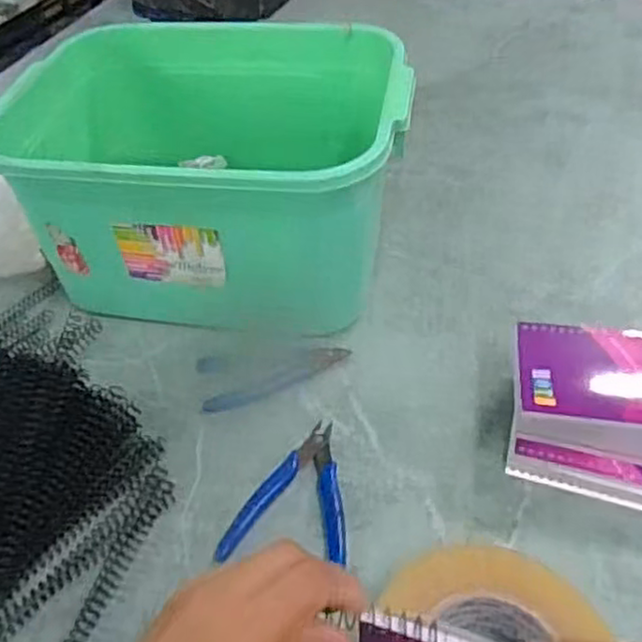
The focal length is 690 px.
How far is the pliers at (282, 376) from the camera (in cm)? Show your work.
Edges: (196, 371), (351, 352)
Actual size parallel to the image plane ~ 13.3 cm
Apparent size = sqrt((351 - 196)**2 + (371 - 352)**2) = 156 px
Depth = focal length * actual size / apparent size = 690 * 13.3 / 156 = 58.8 cm
